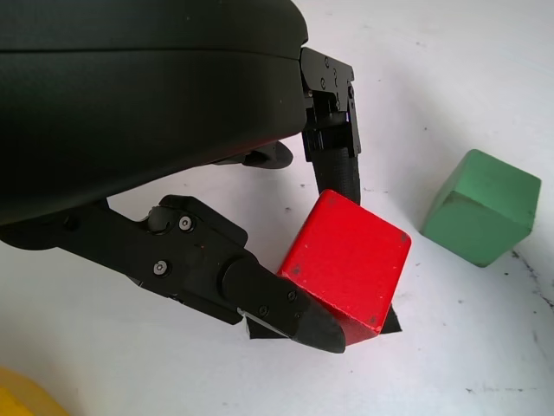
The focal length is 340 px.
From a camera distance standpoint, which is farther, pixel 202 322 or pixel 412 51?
pixel 412 51

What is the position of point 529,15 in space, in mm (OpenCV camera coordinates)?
(327, -246, 437)

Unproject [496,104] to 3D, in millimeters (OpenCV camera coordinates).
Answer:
(224, -102, 342)

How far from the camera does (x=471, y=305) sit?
0.708ft

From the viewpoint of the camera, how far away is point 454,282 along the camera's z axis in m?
0.224

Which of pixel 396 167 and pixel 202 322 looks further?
pixel 396 167

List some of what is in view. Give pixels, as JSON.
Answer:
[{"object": "red block", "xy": [345, 264]}]

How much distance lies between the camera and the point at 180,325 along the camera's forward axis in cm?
18.4

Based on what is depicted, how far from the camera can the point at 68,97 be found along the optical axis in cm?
4.7

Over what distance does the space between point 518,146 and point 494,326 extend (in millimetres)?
186

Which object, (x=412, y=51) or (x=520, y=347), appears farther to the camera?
(x=412, y=51)

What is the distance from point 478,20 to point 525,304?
1.218 ft

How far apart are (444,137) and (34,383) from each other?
0.337 metres

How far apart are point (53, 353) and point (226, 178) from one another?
140 millimetres

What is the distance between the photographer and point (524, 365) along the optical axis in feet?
0.654

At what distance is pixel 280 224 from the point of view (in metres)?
0.226

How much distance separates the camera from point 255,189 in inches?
9.36

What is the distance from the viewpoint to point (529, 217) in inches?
7.85
